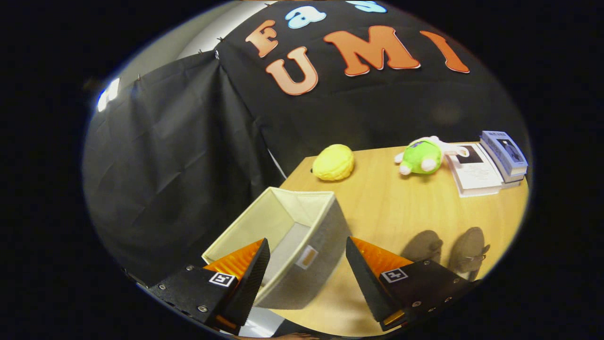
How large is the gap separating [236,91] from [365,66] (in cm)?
89.1

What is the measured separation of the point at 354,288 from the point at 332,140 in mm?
800

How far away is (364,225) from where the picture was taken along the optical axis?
13.89 inches

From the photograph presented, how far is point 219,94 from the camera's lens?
2.697 ft

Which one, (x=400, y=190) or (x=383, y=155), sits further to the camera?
(x=383, y=155)

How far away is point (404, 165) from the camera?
0.40 metres

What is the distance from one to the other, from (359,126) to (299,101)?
367 millimetres

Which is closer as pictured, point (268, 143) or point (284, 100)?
point (284, 100)

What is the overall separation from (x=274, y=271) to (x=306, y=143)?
822 millimetres

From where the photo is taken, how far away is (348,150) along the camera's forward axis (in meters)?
0.56

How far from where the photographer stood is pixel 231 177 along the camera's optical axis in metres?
0.90

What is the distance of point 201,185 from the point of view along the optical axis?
747 mm

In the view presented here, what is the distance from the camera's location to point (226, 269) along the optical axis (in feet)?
0.25

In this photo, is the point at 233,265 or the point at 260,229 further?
the point at 260,229

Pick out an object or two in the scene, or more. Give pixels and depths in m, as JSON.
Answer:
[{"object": "wooden table", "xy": [396, 208], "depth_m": 0.347}, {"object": "storage box", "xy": [282, 236], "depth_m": 0.402}, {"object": "yellow plush toy", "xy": [333, 162], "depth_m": 0.529}]

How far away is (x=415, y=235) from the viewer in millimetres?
250

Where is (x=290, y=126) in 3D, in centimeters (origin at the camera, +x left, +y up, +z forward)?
(9.7, 35.9, 92.4)

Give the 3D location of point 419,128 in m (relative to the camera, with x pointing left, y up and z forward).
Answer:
(-0.517, 0.252, 0.537)
